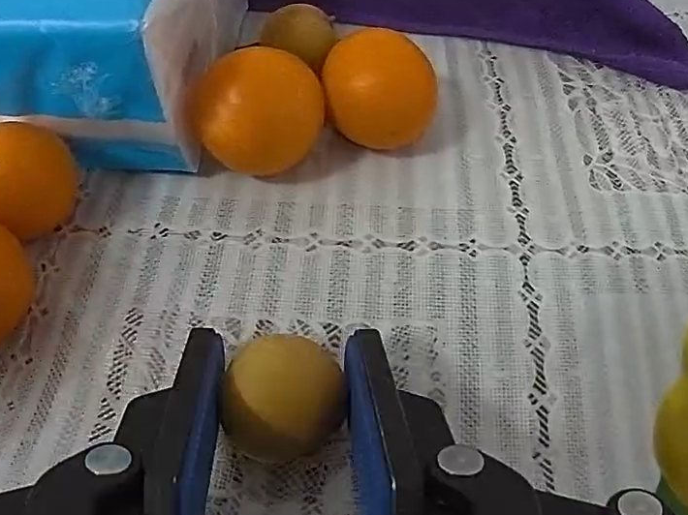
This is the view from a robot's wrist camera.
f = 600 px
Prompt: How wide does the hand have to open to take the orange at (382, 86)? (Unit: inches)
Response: The orange at (382, 86): about 1.2 inches.

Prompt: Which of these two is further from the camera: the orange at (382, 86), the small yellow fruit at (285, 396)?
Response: The orange, I'd say.

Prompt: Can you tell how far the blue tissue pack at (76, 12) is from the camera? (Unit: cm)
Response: Somewhere near 12.9 centimetres.

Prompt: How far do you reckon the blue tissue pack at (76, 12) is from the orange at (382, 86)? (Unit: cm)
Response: Approximately 8.0 centimetres.

